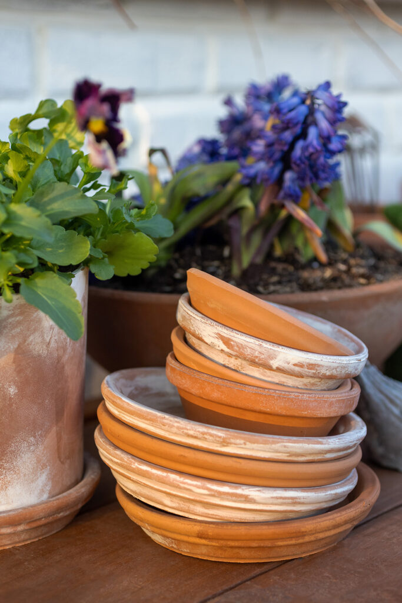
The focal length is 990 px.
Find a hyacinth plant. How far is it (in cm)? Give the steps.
Position in the image: (263, 176)
Edges: (160, 245), (343, 119)
Span in pixels = √((343 - 160)² + (245 - 119)²) = 222 px
Physical span ≈ 15.3 cm
Distance from the camera = focal length · physical span / span in pixels = 990 · 15.3 / 222 = 68.2 cm
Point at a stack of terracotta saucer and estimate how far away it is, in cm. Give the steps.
Position in the image: (242, 437)
Edges: (97, 444), (362, 430)
Span in pixels = √((362 - 97)² + (444 - 430)²) = 265 px
Physical span ≈ 13.1 cm
Distance from the camera = focal length · physical span / span in pixels = 990 · 13.1 / 265 = 48.9 cm
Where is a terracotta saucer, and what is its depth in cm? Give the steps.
Position in the image: (170, 426)
Edges: (103, 397), (349, 453)
Span in pixels = √((349 - 103)² + (453 - 397)²) = 252 px
Physical span ≈ 12.4 cm
Distance from the camera = focal length · physical span / span in pixels = 990 · 12.4 / 252 = 48.7 cm
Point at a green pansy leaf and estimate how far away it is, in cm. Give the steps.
Position in the image: (55, 301)
Edges: (30, 276), (83, 332)
Span in pixels = √((83 - 30)² + (332 - 276)²) = 77 px
Physical span ≈ 3.6 cm
Distance from the camera = focal length · physical span / span in pixels = 990 · 3.6 / 77 = 46.3 cm
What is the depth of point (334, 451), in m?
0.492
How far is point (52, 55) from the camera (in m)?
0.873
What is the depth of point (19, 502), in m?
0.505
